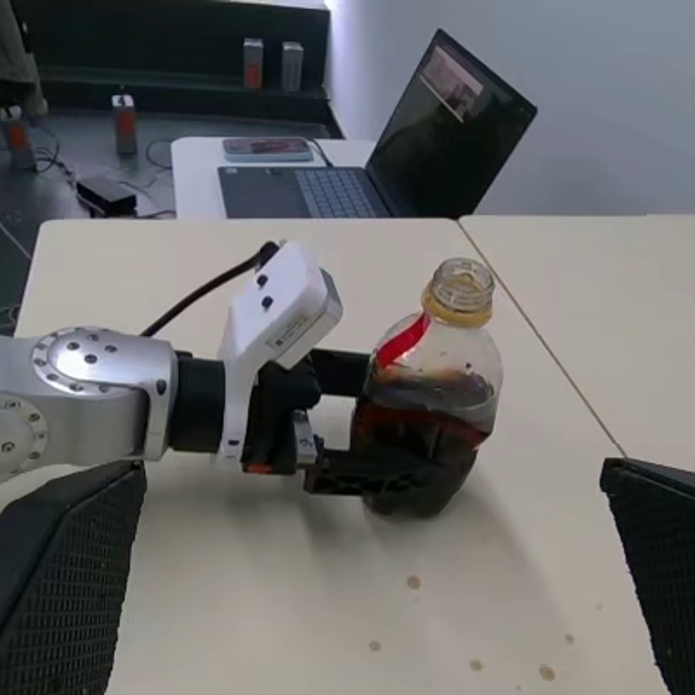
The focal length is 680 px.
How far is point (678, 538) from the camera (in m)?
0.084
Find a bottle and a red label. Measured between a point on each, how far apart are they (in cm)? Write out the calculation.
Bottle: pixel (427, 402), depth ≈ 31.3 cm
Red label: pixel (404, 342), depth ≈ 31.2 cm
Gap in the image plane ≈ 3.0 cm
Depth gap = 31.3 − 31.2 = 0.1 cm
Straight-line distance = √(gap in the image plane² + depth gap²) = √(3.0² + 0.1²) = 3.0 cm
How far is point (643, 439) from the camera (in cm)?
42.9
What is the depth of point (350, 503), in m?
0.372
